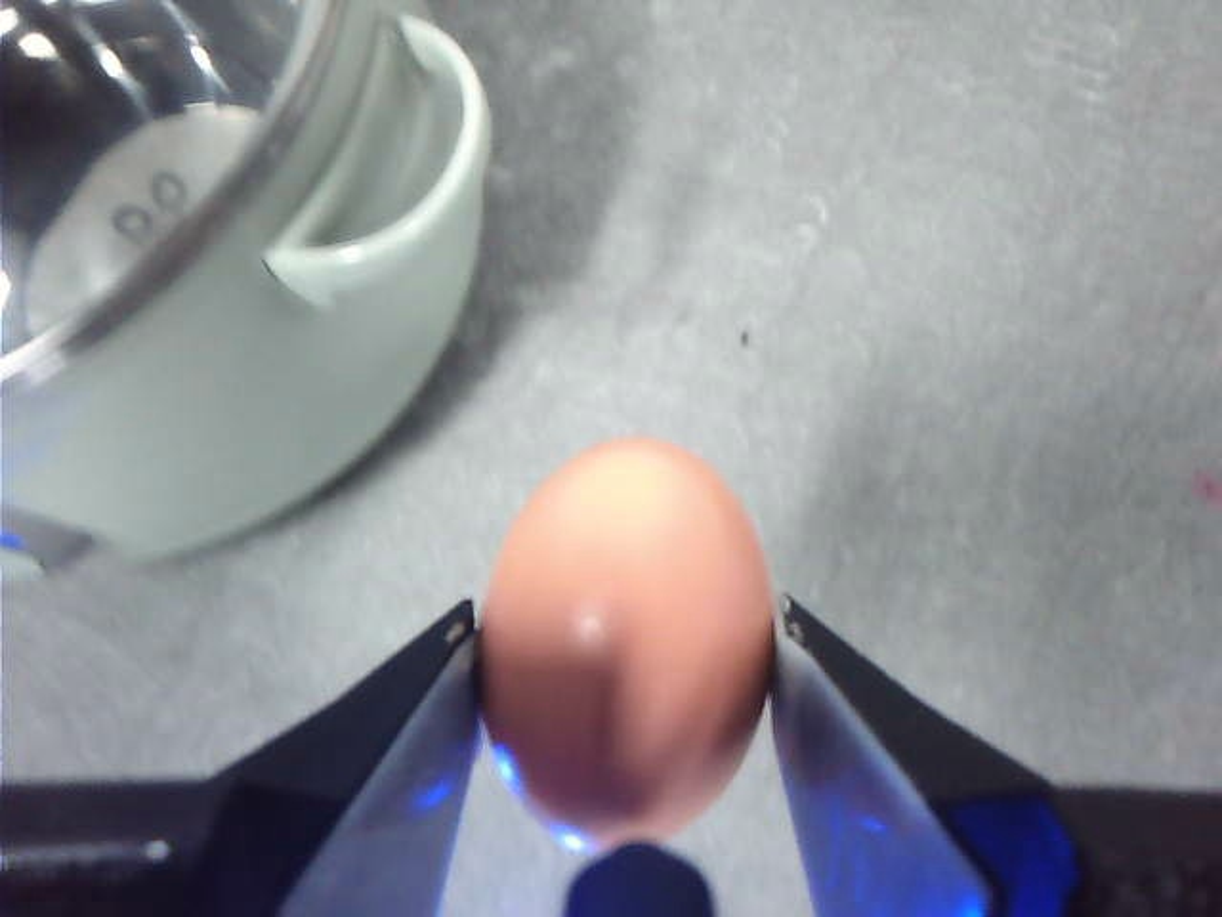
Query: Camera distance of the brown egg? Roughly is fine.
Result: About 4 in.
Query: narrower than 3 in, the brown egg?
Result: Yes.
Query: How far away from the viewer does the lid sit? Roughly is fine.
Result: About 13 in.
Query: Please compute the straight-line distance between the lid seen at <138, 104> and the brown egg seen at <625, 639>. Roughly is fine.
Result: About 14 in.
